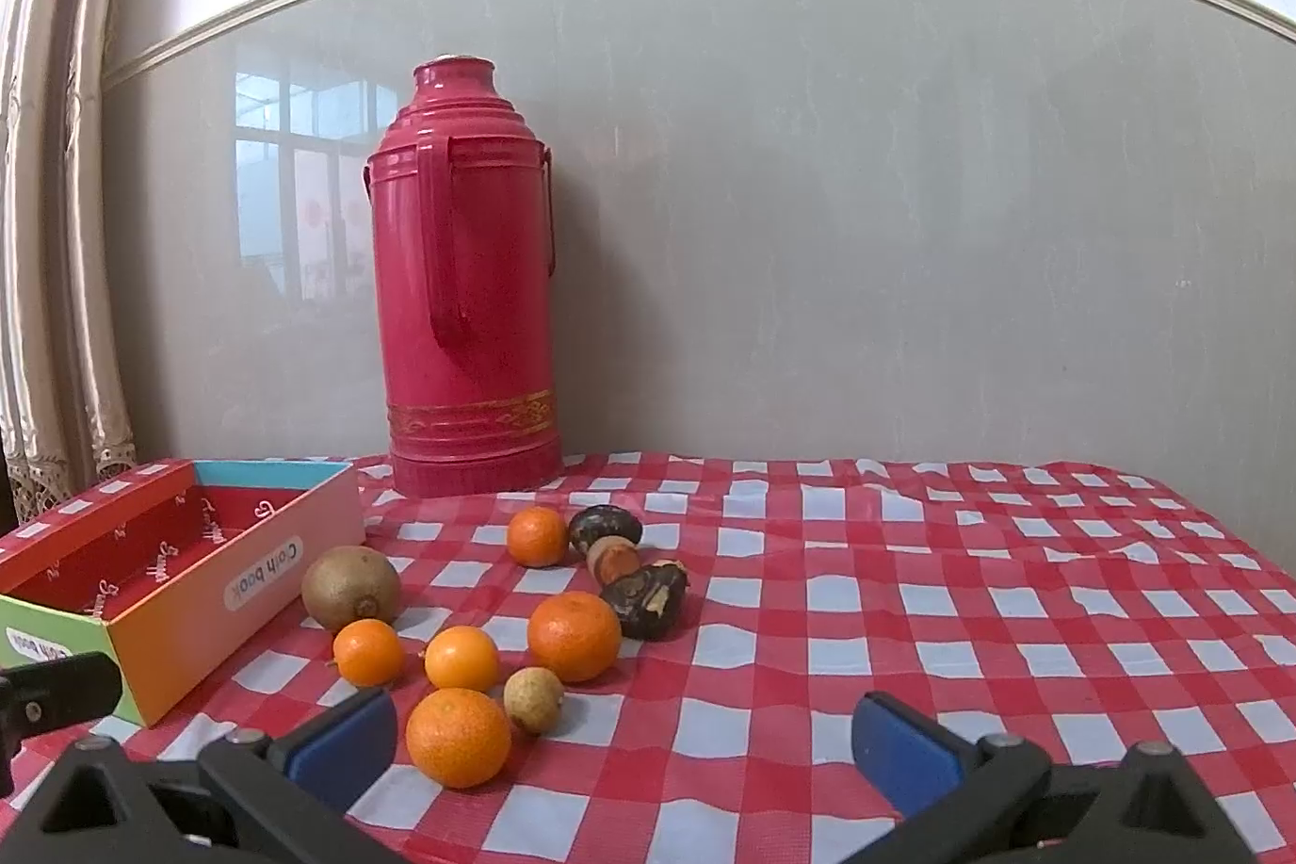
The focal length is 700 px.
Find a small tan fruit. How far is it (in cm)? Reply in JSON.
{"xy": [533, 700], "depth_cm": 27.9}
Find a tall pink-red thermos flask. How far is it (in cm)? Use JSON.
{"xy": [465, 279], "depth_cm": 49.5}
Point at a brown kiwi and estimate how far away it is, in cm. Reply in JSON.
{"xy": [350, 588], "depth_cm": 34.9}
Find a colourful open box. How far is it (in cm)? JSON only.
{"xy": [167, 588], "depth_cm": 28.9}
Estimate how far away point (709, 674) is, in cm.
32.5
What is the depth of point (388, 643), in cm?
31.5
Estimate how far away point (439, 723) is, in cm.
24.7
